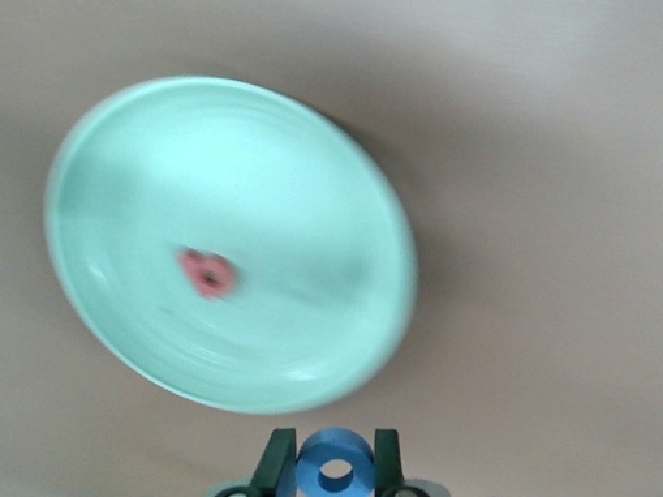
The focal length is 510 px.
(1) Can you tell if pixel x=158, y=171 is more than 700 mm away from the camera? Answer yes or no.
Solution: no
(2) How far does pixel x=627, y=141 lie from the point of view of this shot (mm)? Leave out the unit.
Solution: 245
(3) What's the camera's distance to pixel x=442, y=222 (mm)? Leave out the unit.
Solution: 278
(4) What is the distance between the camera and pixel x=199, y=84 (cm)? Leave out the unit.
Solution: 25.2
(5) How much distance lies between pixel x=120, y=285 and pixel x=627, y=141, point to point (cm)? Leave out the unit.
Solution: 29.7
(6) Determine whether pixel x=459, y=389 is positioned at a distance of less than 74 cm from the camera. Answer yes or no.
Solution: yes
